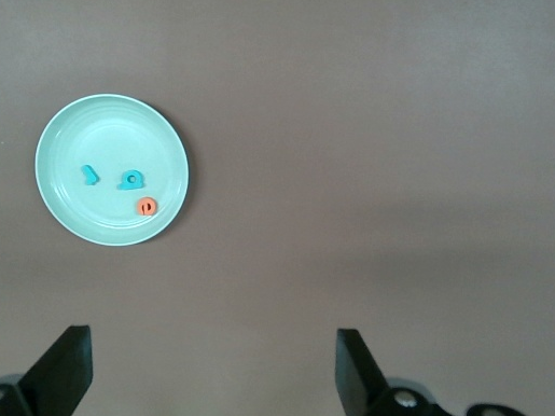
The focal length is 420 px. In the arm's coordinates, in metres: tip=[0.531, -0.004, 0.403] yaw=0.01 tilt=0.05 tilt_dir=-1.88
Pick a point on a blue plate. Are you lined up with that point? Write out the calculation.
Blue plate: at (107, 140)
Spot straight below the gripper: (238, 181)
Offset right in the image ≈ -0.173 m
Offset up in the image ≈ 0.058 m
Image right, in the arm's axes = (cos(yaw), sin(yaw)) = (cos(0.01), sin(0.01)) = (1.000, 0.010)
Image up, in the arm's axes = (-sin(yaw), cos(yaw)) = (-0.010, 1.000)
Move = offset right * image right + offset up * image up = -0.173 * (1.000, 0.010) + 0.058 * (-0.010, 1.000) = (-0.174, 0.056) m
Target = tip + move = (0.531, -0.004) + (-0.174, 0.056) = (0.357, 0.052) m
Length of the move = sqrt((-0.174)^2 + 0.056^2) = 0.183 m
Lined up (within 0.02 m)? 0.183 >= 0.02, so no
